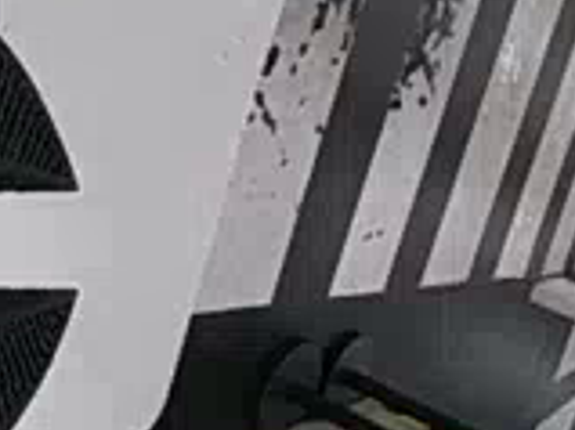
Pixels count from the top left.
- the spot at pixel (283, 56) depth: 186.2 cm.
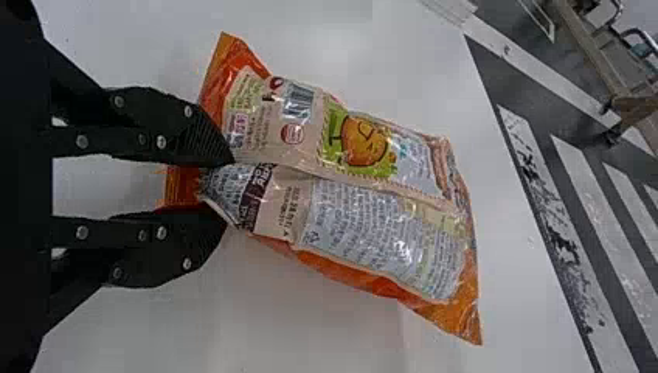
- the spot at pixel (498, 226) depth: 39.4 cm.
